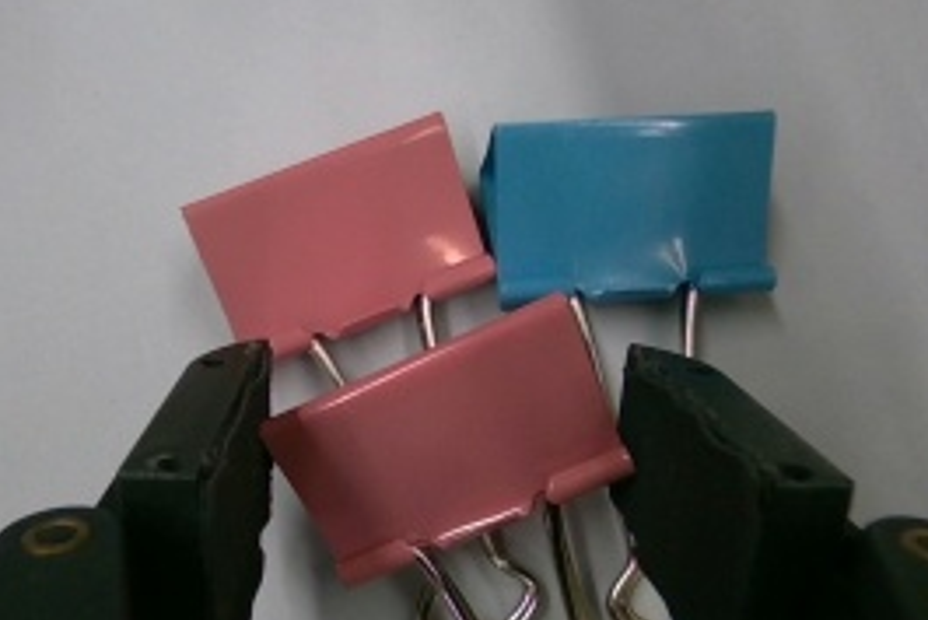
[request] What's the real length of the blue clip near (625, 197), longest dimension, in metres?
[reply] 0.041 metres
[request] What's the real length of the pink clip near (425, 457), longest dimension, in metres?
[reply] 0.035 metres
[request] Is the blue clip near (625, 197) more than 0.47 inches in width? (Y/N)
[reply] Y
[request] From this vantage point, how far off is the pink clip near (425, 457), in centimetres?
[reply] 8.5 centimetres
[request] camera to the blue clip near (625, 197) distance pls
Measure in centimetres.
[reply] 11.1 centimetres
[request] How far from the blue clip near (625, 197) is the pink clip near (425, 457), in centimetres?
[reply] 5.2 centimetres
